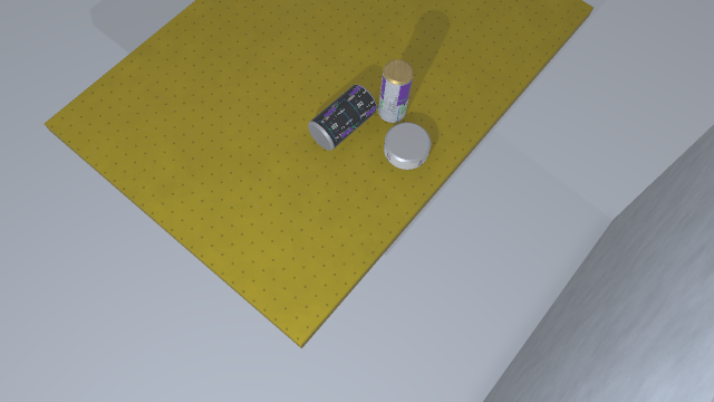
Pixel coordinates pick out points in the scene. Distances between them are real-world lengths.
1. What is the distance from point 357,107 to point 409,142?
114 mm
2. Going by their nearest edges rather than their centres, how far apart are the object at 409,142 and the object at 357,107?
44 mm
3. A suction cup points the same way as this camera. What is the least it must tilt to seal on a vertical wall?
66°
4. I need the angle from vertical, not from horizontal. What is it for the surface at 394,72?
89°
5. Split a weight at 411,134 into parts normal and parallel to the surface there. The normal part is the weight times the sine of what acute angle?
90°
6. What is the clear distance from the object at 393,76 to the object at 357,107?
6 mm
